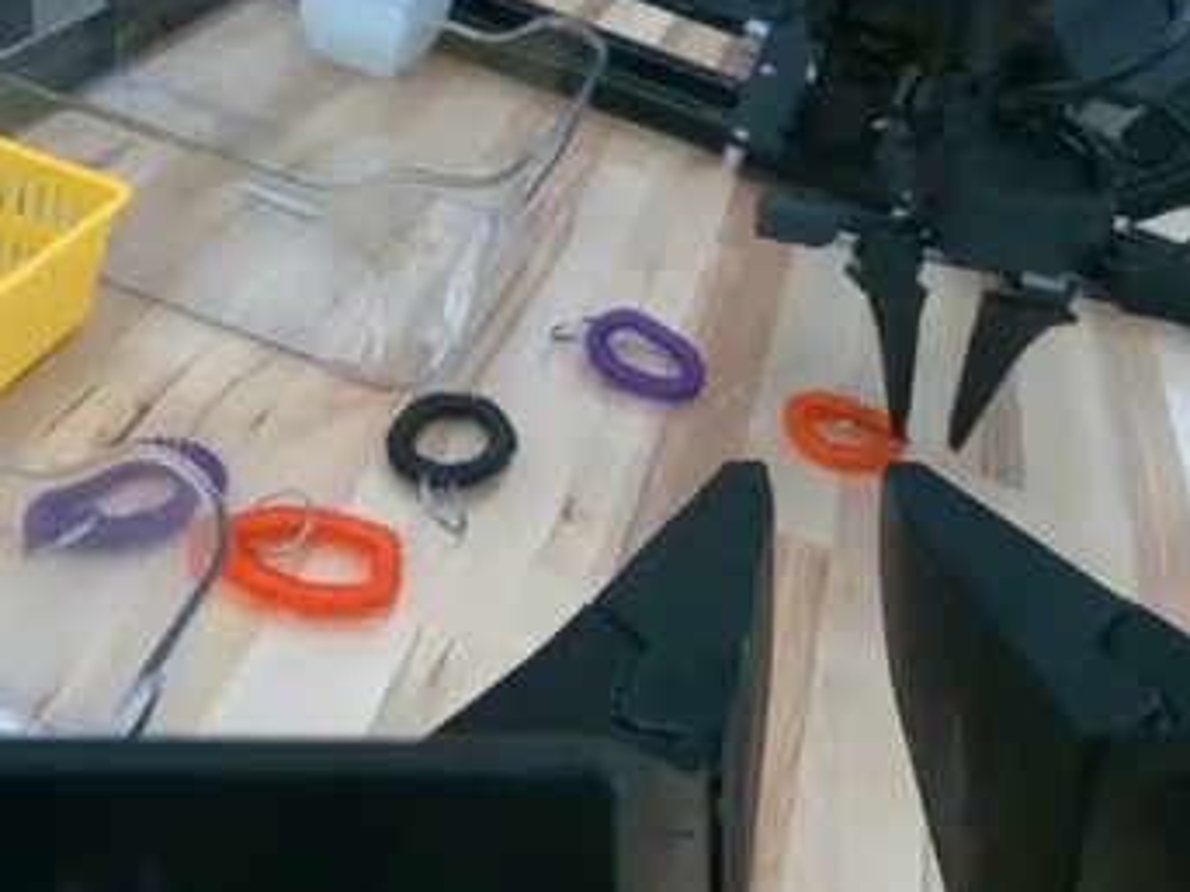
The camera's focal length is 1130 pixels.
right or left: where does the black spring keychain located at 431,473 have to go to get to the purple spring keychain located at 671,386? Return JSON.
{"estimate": "right"}
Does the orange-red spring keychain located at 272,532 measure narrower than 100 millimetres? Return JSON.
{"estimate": true}
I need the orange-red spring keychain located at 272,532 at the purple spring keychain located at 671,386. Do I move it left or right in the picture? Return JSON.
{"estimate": "right"}
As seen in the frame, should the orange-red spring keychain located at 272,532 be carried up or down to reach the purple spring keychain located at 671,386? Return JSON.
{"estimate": "up"}
